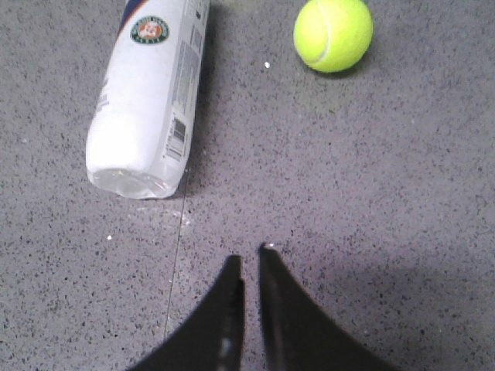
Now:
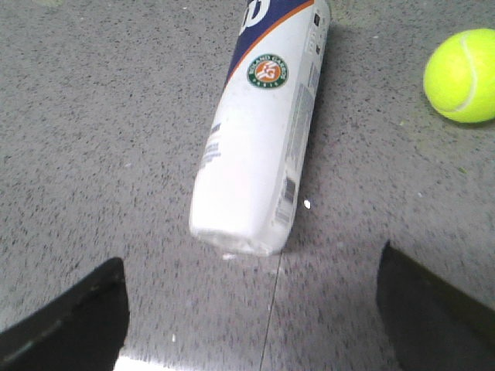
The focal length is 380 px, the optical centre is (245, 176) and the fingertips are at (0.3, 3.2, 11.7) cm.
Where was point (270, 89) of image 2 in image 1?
[152, 44]
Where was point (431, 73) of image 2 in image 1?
[298, 31]
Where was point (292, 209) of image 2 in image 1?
[184, 147]
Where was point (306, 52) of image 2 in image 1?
[186, 15]
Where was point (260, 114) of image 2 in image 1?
[144, 65]
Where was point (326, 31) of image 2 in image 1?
[207, 3]
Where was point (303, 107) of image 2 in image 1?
[187, 61]
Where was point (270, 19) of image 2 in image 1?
out of view
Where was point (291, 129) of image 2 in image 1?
[175, 78]
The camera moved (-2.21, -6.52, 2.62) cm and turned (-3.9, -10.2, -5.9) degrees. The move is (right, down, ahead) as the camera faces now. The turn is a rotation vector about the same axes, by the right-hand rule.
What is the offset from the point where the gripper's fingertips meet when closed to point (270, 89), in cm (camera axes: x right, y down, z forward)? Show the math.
Same point in image 1: (152, 44)
Lens distortion: small
Corrected for the turn = (152, 44) rotated by (3.9, 10.2, 5.9) degrees = (235, 12)
Shift in y = 12 - 89 = -77 px
Pixels from centre = 12 - 176 = -164 px
Depth = (focal length × move down - pixels from centre × move ahead) / shift = (380 × (-6.52) - (-164) × 2.62) / (-77) = (-2477.6 - (-429.68)) / (-77) = -2047.92 / (-77) = 26.6 cm
Right of the camera = (x - centre x) × depth / focal length = (270 - 245) × 26.6 / 380 = 1.8 cm
Down from the camera = (y - centre y) × depth / focal length = (89 - 176) × 26.6 / 380 = -6.1 cm
Offset = (right, down, depth) - fingertips = (1.8, -6.1, 26.6) - (0.3, 3.2, 11.7) = (1.5, -9.3, 14.9) cm
Would the fingertips close on that exact spot? no
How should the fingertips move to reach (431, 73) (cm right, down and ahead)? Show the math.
Same point in image 1: (298, 31)
Lens distortion: small
Corrected for the turn = (298, 31) rotated by (3.9, 10.2, 5.9) degrees = (390, 3)
Shift in y = 3 - 73 = -70 px
Pixels from centre = 3 - 176 = -173 px
Depth = (focal length × move down - pixels from centre × move ahead) / shift = (380 × (-6.52) - (-173) × 2.62) / (-70) = (-2477.6 - (-453.26)) / (-70) = -2024.34 / (-70) = 28.9 cm
Right of the camera ≈ 14.0 cm
Down from the camera ≈ -7.8 cm
Offset = (right, down, depth) - fingertips = (14.0, -7.8, 28.9) - (0.3, 3.2, 11.7) = (13.7, -11.0, 17.2) cm
Would the fingertips close on that exact spot? no
